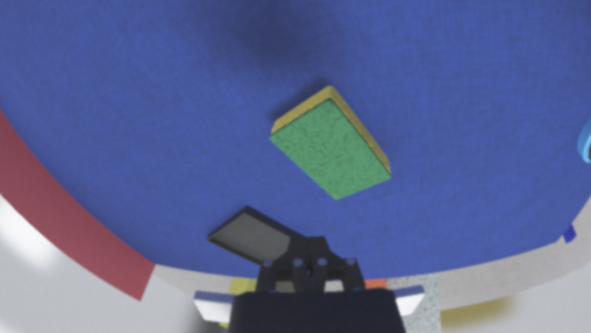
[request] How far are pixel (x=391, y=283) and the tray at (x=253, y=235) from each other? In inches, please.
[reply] Approx. 84.0 inches.
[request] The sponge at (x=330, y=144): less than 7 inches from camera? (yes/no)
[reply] No.
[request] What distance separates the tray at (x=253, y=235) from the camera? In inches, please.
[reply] Approx. 17.6 inches.
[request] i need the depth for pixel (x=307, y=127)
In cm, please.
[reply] Approx. 22.0 centimetres.
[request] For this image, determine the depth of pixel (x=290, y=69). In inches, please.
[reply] Approx. 8.3 inches.
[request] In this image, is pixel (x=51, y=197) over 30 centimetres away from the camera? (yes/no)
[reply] Yes.
